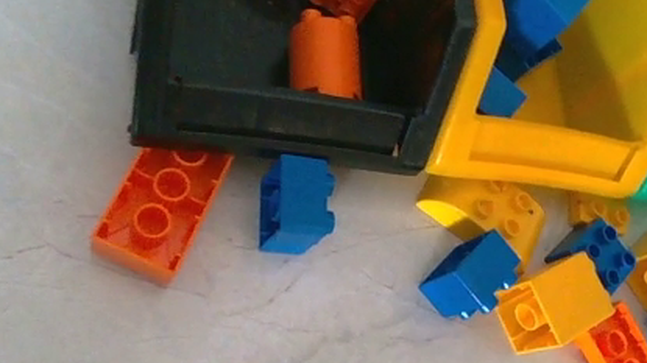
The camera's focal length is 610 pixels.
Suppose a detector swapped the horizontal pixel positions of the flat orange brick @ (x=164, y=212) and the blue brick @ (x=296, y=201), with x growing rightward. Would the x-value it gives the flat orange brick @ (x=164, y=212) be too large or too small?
too large

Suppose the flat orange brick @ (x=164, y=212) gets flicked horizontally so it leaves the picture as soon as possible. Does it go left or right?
left

